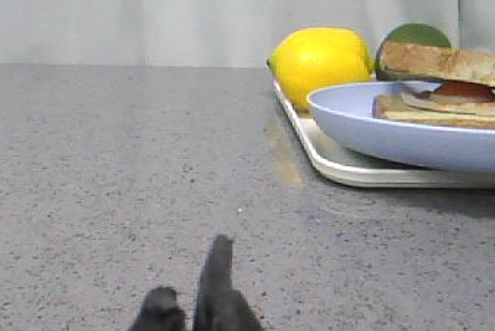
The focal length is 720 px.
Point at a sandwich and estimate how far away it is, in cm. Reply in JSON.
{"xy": [492, 91], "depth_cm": 47.3}
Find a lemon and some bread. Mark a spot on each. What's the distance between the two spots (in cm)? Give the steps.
Lemon: pixel (316, 58), depth ≈ 58.7 cm
Bread: pixel (404, 61), depth ≈ 47.1 cm
Gap across the image ≈ 4.4 cm
Depth gap = 58.7 - 47.1 = 11.6 cm
Distance = √(gap across the image² + depth gap²) = √(4.4² + 11.6²) = 12.4 cm
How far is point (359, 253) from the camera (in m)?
0.36
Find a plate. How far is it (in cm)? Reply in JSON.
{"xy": [385, 141], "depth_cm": 41.9}
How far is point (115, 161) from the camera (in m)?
0.49
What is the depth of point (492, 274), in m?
0.35
